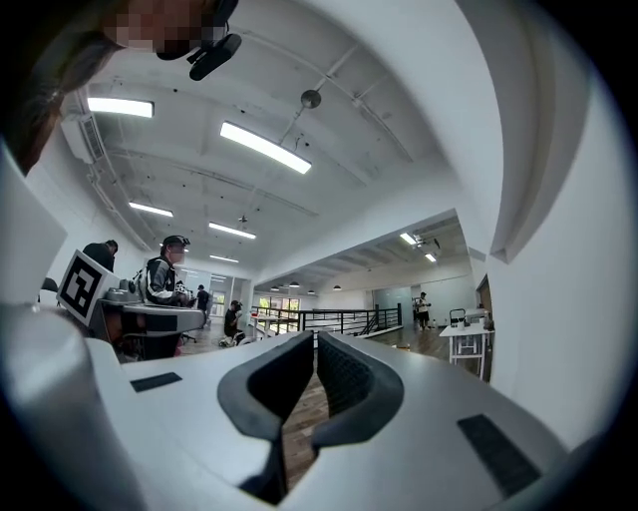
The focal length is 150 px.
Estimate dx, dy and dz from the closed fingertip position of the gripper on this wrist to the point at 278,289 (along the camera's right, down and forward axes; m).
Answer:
(-1.654, 1.307, 6.243)

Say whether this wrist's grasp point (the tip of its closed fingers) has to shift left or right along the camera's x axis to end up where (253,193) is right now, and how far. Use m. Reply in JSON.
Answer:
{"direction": "left", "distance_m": 1.370}

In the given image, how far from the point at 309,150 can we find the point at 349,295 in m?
5.967

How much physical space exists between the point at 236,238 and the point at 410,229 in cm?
584.0

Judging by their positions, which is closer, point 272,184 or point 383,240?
point 383,240

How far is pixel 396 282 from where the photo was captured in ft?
21.149

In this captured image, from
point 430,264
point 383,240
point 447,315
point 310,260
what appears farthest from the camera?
point 430,264

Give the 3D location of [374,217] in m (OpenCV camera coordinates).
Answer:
(0.930, -0.673, 2.310)

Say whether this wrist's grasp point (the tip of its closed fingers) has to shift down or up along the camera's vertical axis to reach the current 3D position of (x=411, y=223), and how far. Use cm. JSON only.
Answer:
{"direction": "up", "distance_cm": 52.4}

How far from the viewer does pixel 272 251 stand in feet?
19.852

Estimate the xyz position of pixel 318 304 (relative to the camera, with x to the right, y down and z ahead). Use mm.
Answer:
(70, 2132, 6759)

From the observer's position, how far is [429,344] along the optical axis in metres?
3.089

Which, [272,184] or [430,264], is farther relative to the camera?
[430,264]

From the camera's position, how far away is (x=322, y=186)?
284.4 centimetres

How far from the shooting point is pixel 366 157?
207.8cm

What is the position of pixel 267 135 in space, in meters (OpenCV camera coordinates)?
(-0.691, -1.730, 1.712)

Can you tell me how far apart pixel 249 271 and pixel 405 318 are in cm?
768.8

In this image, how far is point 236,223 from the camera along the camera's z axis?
4.492 metres

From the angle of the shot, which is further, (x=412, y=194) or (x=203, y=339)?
(x=203, y=339)

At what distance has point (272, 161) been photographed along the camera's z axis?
228.7 cm

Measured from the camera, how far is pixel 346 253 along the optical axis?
2.842 m

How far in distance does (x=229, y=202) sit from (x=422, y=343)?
6390 mm

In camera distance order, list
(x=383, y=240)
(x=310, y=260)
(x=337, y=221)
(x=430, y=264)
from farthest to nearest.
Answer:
(x=430, y=264)
(x=310, y=260)
(x=337, y=221)
(x=383, y=240)

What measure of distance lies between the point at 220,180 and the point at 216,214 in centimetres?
186.6

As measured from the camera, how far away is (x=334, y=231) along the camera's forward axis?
10.156ft

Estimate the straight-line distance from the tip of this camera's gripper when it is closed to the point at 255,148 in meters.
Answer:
2.067

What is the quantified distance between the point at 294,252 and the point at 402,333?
4974 mm
